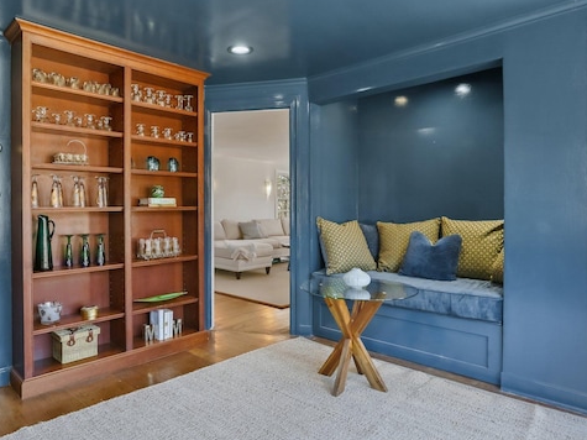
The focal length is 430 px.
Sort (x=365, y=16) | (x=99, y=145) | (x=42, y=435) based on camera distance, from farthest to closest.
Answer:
(x=99, y=145), (x=365, y=16), (x=42, y=435)

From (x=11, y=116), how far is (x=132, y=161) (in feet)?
3.02

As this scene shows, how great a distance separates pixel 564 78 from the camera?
8.32 ft

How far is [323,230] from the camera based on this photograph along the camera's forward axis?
3.79 m

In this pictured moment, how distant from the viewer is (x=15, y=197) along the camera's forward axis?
263cm

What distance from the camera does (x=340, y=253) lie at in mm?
3687

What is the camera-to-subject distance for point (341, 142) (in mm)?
4237

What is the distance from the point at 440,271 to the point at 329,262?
2.97 feet

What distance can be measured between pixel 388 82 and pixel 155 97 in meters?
1.85

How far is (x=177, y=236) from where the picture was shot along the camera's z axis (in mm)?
3735

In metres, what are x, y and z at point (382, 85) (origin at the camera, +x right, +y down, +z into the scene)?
(0.69, -1.04, 3.35)

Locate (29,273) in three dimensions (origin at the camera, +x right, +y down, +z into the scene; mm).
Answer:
(-1647, 335, 2551)

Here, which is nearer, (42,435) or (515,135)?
(42,435)

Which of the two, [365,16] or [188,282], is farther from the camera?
[188,282]

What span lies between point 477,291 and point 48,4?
316 cm

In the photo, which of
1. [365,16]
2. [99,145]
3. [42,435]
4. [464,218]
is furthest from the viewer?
[464,218]

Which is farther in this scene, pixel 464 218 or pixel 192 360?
pixel 464 218

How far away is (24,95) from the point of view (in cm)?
251

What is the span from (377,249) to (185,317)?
6.09 feet

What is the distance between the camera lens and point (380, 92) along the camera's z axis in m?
3.50

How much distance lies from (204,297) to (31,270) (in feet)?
5.17

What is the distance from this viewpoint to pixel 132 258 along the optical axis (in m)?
3.34

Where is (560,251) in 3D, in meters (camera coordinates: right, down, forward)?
(1.54, 0.18, 2.55)
